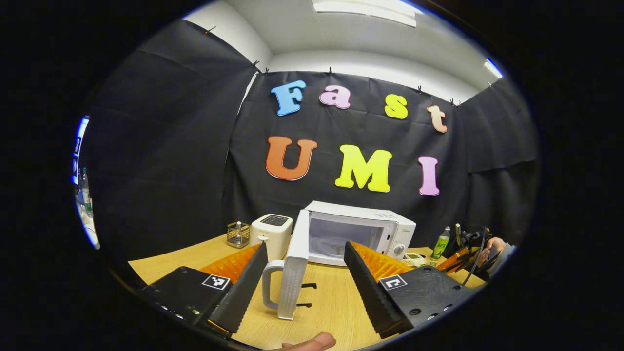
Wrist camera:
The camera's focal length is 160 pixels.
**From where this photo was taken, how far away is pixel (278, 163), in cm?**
It's 91.6 centimeters away.

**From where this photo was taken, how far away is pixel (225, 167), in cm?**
It's 91.6 centimeters away.

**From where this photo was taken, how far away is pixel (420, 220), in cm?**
It's 75.5 centimeters away.

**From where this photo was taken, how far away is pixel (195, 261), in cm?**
It's 31.9 centimeters away.

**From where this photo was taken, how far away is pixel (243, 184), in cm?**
It's 91.8 centimeters away.

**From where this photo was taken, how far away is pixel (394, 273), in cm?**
It's 7.3 centimeters away.

